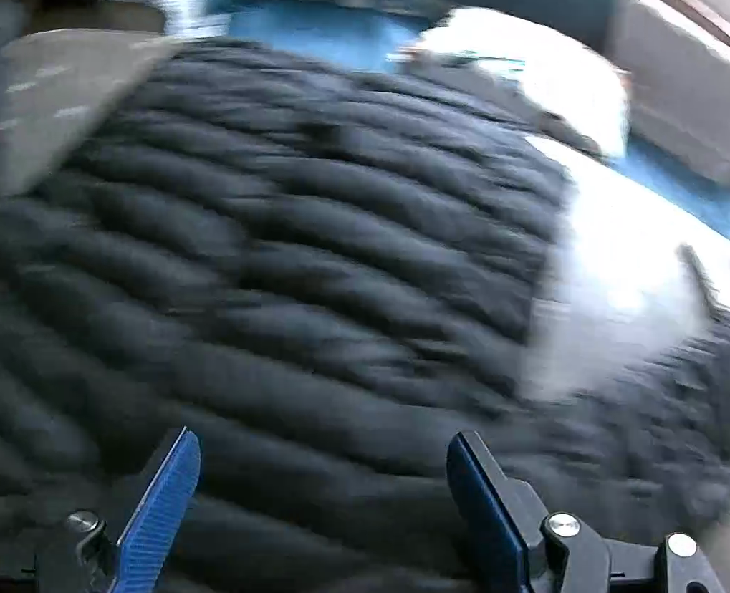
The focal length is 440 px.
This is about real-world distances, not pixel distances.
How far is point column 397, row 104 located from point column 269, row 171? Answer in a sentence.
The segment joining point column 397, row 104 and point column 269, row 171 has a length of 5.7 in.
what is distance of point column 305, row 158 to the camera
Answer in a sentence.
Along the camera's viewing axis, point column 305, row 158 is 12.7 in out.
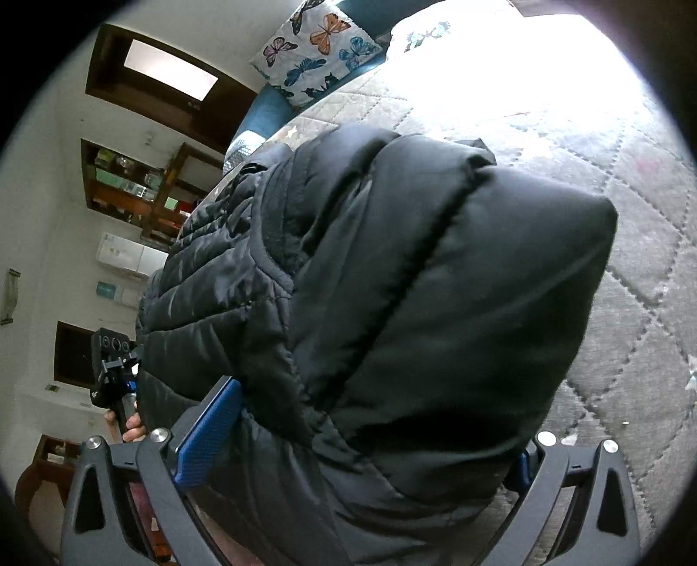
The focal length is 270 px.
How far is point column 348, row 506 located from point column 463, row 331? Answer in a sentence.
The segment joining point column 348, row 506 and point column 463, row 331 has a length of 2.9 in.
what is distance of point column 463, row 331 to the camera
Answer in a sentence.
Along the camera's viewing axis, point column 463, row 331 is 2.5 in out.
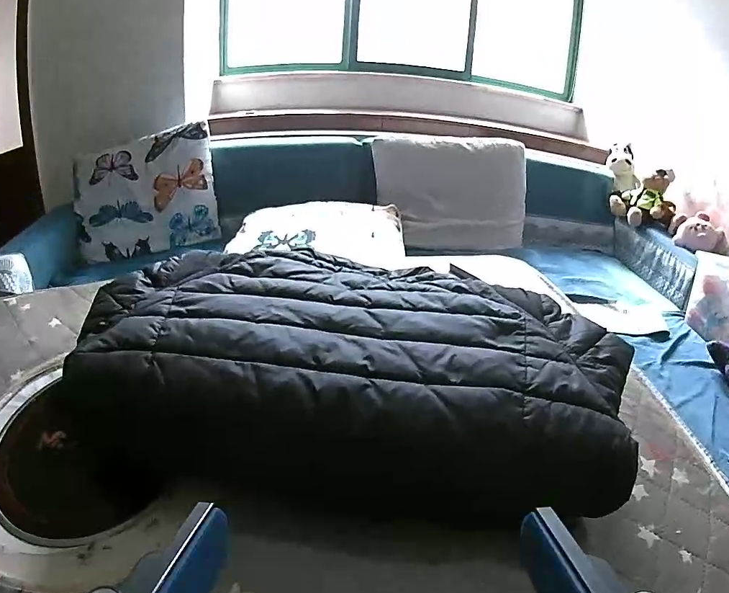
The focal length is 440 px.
How far is point column 463, row 159 located from point column 9, row 444? Answer in a sentence.
The segment joining point column 463, row 159 and point column 9, row 444 has a length of 66.4 in.
what is distance of point column 268, row 463 to the camera
Answer in a sentence.
Along the camera's viewing axis, point column 268, row 463 is 9.9 in out.
